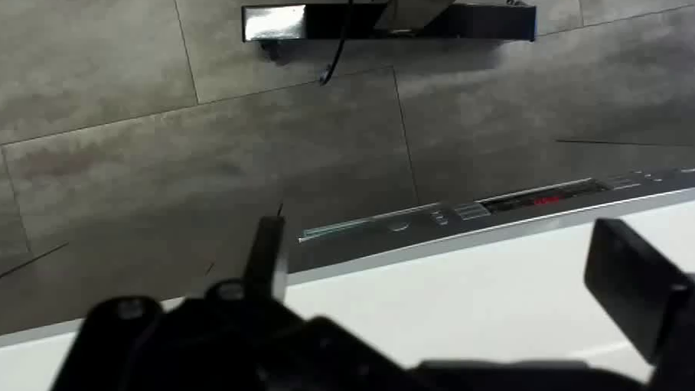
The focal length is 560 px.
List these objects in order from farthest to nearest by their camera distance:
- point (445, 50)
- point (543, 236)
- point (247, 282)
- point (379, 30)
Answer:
1. point (445, 50)
2. point (379, 30)
3. point (543, 236)
4. point (247, 282)

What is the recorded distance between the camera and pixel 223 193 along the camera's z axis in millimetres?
1353

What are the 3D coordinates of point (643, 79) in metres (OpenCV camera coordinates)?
(0.737, -0.291, 1.422)

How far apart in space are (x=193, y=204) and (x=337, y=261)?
0.908 meters

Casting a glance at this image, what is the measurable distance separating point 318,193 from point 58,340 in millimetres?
923

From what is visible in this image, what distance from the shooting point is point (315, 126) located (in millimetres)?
1356

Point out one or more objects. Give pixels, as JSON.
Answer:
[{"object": "dishwasher", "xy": [525, 207]}]

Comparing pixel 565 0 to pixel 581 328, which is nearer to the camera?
pixel 581 328

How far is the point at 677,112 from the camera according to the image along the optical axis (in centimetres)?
143.6

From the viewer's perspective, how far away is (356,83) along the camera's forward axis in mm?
1355

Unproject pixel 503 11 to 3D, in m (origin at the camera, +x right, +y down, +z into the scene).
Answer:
(0.352, -0.417, 1.277)

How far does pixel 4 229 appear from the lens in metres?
1.321

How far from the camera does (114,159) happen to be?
1.328m

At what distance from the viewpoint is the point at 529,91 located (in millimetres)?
1394

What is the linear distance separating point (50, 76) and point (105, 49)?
0.144 m

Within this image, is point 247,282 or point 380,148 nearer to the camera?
point 247,282

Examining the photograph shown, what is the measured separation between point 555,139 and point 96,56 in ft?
3.706

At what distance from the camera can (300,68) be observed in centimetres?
134.3
